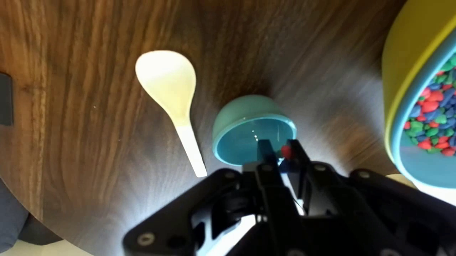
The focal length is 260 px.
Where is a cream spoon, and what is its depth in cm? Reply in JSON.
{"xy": [167, 83], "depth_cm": 17.7}
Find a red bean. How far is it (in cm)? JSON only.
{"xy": [286, 151], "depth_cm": 16.5}
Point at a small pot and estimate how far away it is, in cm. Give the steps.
Location: (245, 107)
Endpoints: (212, 146), (282, 112)
Span in the image = √((282 - 212)² + (146 - 112)²) = 78 px
True span ≈ 5.2 cm
Distance from the camera = focal length × true span / span in the image = 260 × 5.2 / 78 = 17.3 cm
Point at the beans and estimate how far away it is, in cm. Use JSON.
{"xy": [433, 119], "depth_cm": 17.0}
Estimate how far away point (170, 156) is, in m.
0.24
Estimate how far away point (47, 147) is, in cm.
22.0
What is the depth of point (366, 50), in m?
0.18
